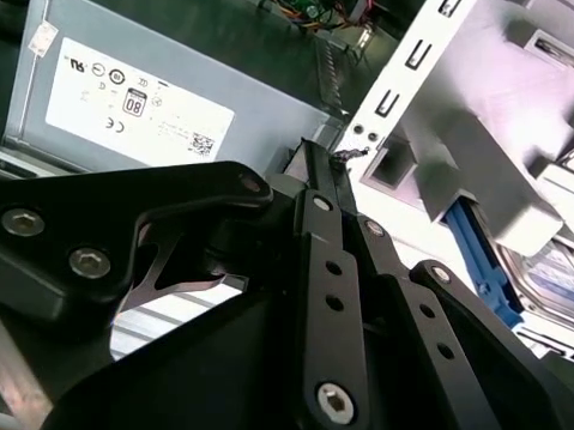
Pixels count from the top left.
- Which is further off, the point at (239,17) or the point at (544,388)?
= point at (239,17)
- Can you measure the point at (448,427) to the point at (36,200)? Answer in centimetres. Round it.
= 7
- I want to know how far the point at (36,200) is from the camera. Answer in centimetres. Round it.
= 8
- What's the length of the vector from the point at (544,388) to the point at (405,282)? Answer in centimetres. Round it.
= 3
